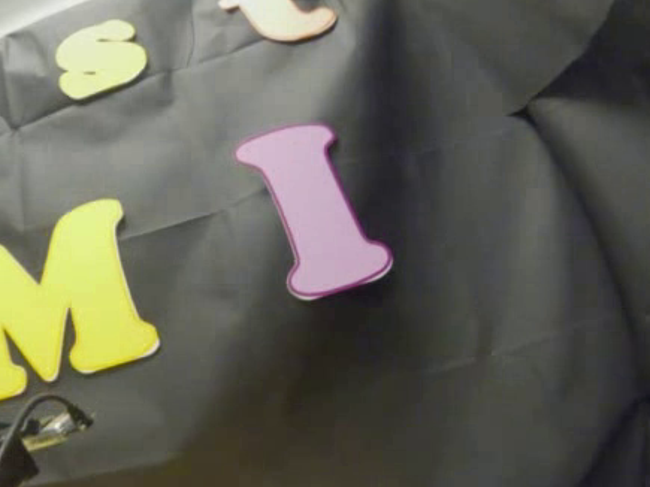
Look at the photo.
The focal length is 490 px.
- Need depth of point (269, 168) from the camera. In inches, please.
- 27.7 inches
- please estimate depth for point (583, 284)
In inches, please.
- 24.9 inches
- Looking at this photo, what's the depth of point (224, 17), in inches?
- 37.3 inches
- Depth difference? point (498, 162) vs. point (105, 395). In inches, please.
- 3.9 inches
